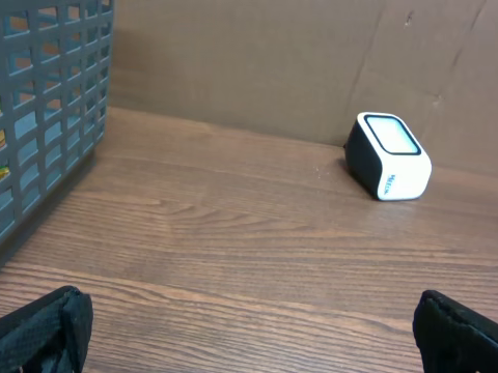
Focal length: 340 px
(1) Please estimate how far the scanner lies ahead of the gripper tips along its pointing axis. I need it in centimetres. Number only.
Solution: 36.3
(2) Gripper needs to go left or right to reach the scanner?
Solution: right
